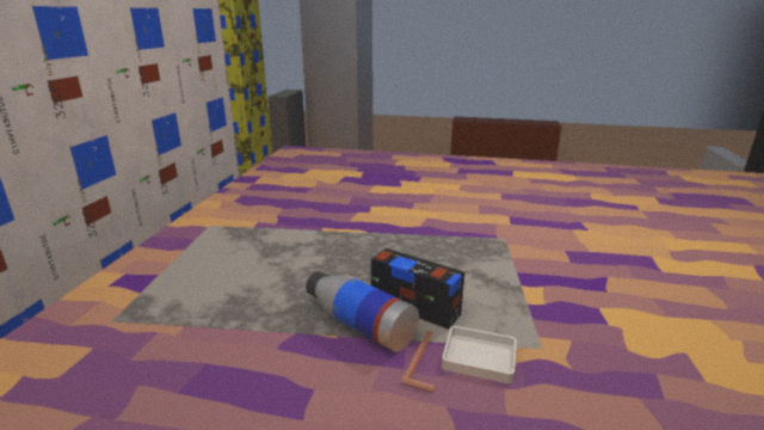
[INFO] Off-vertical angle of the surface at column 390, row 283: 0°
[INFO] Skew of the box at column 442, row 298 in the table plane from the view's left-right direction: 33°
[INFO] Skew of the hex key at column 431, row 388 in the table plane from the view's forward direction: 22°
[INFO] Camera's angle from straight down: 67°
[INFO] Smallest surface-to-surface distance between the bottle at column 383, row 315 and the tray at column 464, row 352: 0.033 meters
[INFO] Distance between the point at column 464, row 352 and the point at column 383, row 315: 0.093 meters
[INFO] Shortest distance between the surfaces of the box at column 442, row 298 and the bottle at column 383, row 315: 0.018 meters
